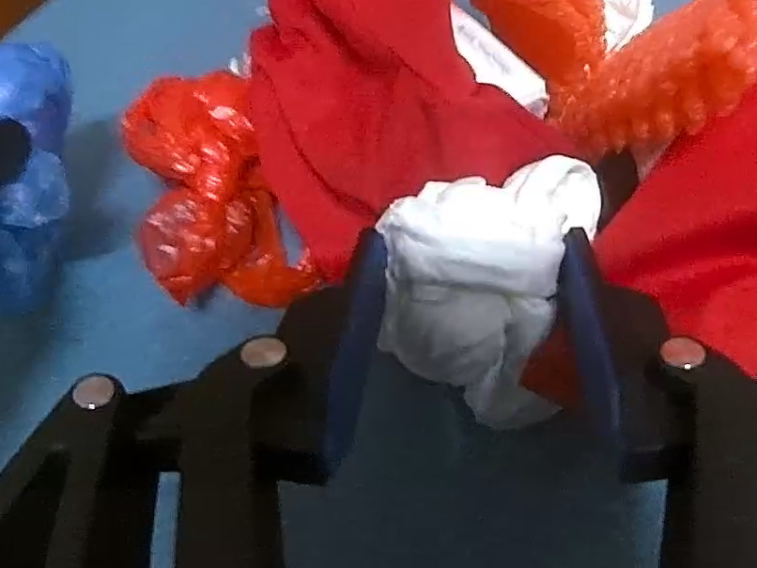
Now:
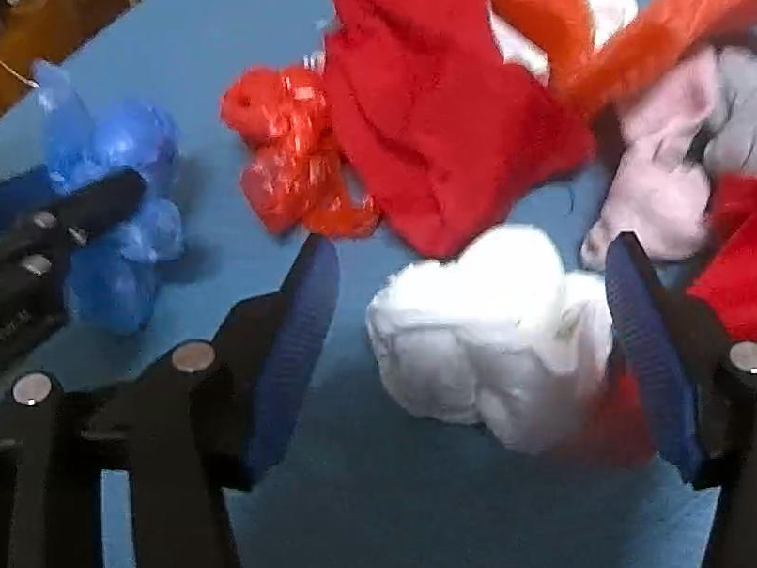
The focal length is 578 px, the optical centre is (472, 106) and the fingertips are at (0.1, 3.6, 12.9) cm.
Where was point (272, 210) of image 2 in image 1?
[177, 277]
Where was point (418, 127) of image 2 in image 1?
[363, 174]
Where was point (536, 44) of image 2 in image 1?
[526, 62]
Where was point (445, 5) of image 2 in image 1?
out of view
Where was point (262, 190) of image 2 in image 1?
[162, 252]
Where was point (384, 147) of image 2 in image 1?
[321, 192]
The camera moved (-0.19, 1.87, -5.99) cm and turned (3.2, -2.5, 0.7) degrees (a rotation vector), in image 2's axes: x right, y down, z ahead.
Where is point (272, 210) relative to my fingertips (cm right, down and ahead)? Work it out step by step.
In image 1: (177, 277)
Lens distortion: too large to triangulate
Depth ~ 20.3 cm
Right of the camera ~ -7.4 cm
Down from the camera ~ 3.8 cm
From the fingertips = (right, down, depth) - fingertips = (-7.4, 3.8, 20.3) - (0.1, 3.6, 12.9) = (-7.5, 0.2, 7.4) cm
Between the fingers? no
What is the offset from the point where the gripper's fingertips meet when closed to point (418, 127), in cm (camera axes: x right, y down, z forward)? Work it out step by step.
In image 1: (363, 174)
Lens distortion: small
Without the rotation = (363, 174) rotated by (-3.2, 2.5, -0.7) degrees = (389, 208)
Parallax in y = 208 - 127 = 81 px
Pixels from centre = 208 - 106 = 102 px
Depth = (focal length * move down - pixels from centre * move ahead) / parallax = (578 * 1.87 - 102 * (-5.99)) / 81 = (1080.86 - (-610.98)) / 81 = 1691.84 / 81 = 20.9 cm
Right of the camera = (x - centre x) * depth / focal length = (418 - 472) * 20.9 / 578 = -2.0 cm
Down from the camera = (y - centre y) * depth / focal length = (127 - 106) * 20.9 / 578 = 0.8 cm
From the fingertips = (right, down, depth) - fingertips = (-2.0, 0.8, 20.9) - (0.1, 3.6, 12.9) = (-2.1, -2.8, 8.0) cm
Between the fingers? no
